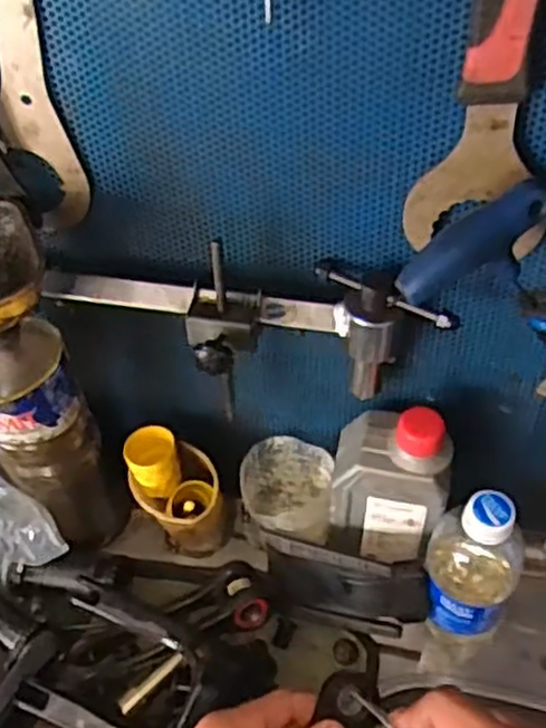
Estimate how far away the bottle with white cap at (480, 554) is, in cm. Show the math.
Edges: (474, 492), (473, 638)
Real size: about 10.1 cm
Apparent size = sqrt((474 - 473)^2 + (638 - 492)^2) = 146 px
Focal length: about 800 px
Distance = focal length * real size / apparent size = 800 * 10.1 / 146 = 55.3 cm
